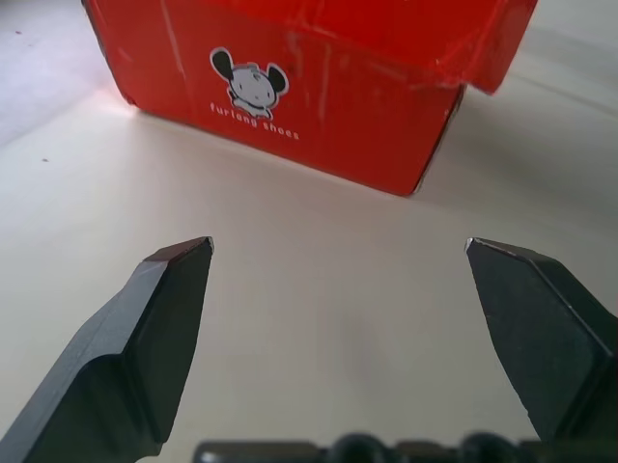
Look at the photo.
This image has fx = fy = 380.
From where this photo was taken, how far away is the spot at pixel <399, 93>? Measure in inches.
Roughly 7 in.
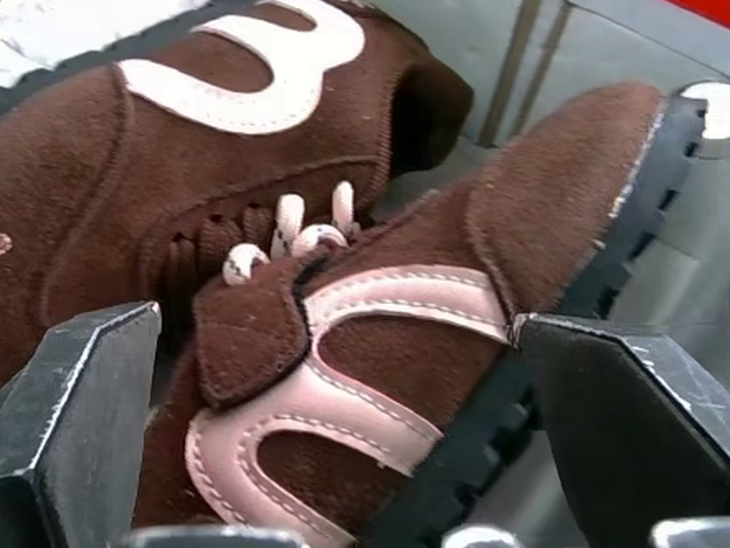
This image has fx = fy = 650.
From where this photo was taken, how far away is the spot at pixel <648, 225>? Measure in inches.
Roughly 5 in.
